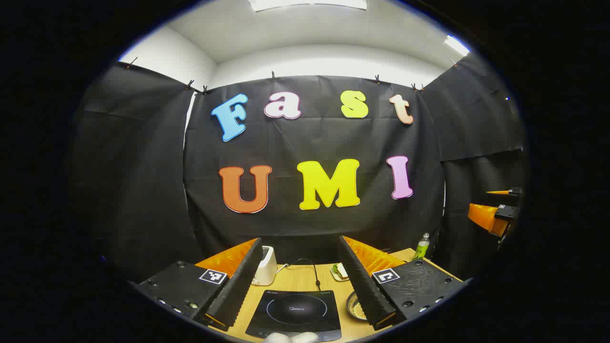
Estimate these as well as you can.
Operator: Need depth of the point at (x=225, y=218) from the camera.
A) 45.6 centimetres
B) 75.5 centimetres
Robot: B
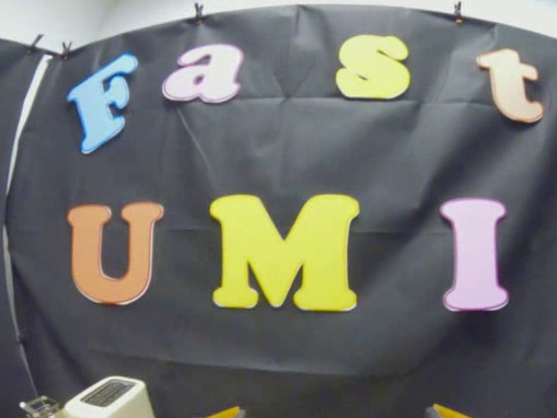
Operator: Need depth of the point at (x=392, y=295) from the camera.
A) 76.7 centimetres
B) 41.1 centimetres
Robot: A
